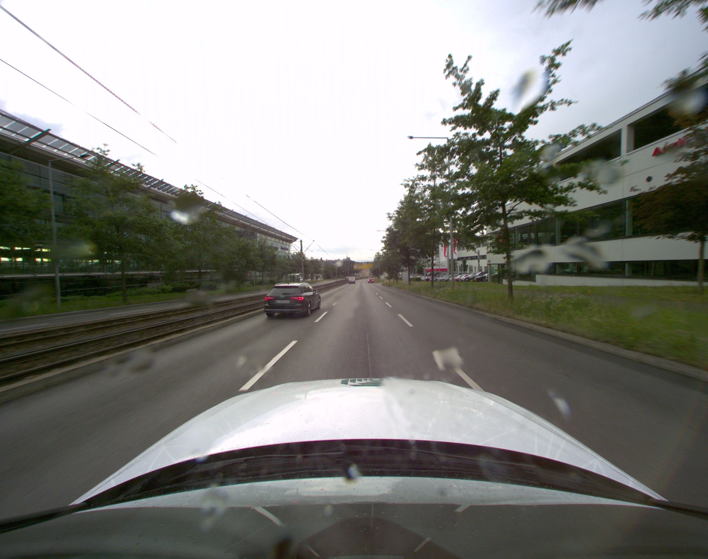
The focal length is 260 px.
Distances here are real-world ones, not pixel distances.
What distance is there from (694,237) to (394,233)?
25.9 metres

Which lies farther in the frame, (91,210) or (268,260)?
(268,260)

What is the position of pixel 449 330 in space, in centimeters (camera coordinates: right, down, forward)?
(260, 150, 762)

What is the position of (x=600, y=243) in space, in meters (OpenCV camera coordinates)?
(17.26, -2.46, 18.90)

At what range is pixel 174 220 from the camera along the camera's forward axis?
33.6m

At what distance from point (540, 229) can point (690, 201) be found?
28114 millimetres

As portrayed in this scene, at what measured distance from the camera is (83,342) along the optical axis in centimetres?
684

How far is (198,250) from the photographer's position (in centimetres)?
3696

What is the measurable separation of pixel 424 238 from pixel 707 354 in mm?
23915

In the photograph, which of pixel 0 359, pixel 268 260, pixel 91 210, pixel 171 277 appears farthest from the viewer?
pixel 268 260

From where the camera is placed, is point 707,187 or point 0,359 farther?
point 707,187

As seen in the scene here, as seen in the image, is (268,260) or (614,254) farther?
(268,260)

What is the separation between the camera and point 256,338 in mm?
6870

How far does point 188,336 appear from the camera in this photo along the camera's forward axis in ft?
23.4

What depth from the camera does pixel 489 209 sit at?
10742 mm

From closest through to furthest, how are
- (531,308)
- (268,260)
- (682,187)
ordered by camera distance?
1. (531,308)
2. (682,187)
3. (268,260)

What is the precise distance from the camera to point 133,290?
35237mm

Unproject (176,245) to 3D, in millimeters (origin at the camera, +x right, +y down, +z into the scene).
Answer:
(-18675, -3272, 27099)

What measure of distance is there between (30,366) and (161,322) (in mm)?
5315

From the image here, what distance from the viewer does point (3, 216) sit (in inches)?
583

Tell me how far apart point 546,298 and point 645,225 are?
20.1ft

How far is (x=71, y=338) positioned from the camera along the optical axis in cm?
823

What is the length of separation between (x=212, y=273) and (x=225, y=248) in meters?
10.6
